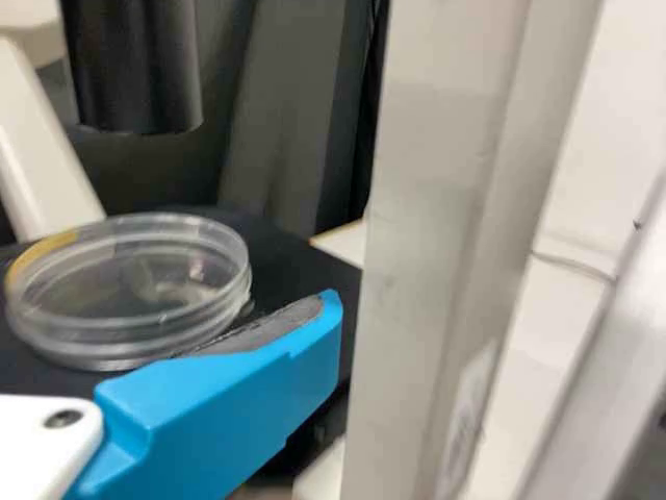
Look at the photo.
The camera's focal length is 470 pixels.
In this image, is the point at (578, 408) over 30 centimetres away from the camera? Return JSON. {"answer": false}
Between the point at (578, 408) and the point at (625, 373), what's the distance, in centimeters? Return JSON. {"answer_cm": 1.5}
Estimate the camera's range to the point at (625, 373). Answer in centimeters. Return JSON. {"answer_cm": 11.9}
